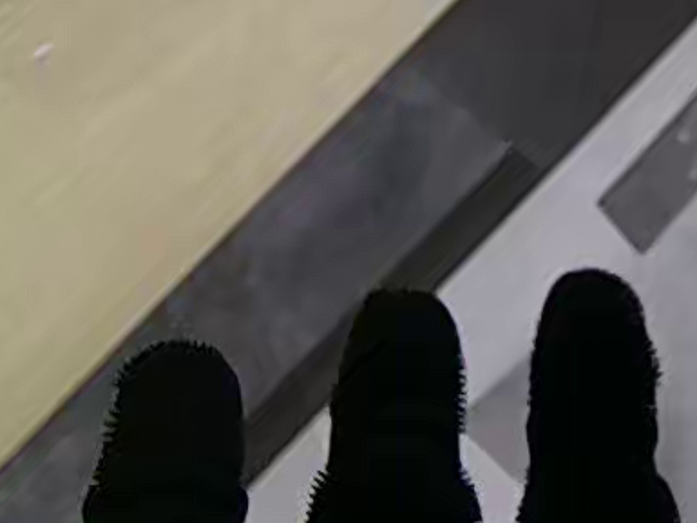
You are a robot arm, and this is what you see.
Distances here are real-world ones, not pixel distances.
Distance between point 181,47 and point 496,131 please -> 0.219 metres
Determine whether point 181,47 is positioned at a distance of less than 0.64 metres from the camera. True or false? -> True
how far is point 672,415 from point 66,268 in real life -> Roughly 0.267 metres in a straight line.
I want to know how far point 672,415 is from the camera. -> Its depth is about 0.460 metres.
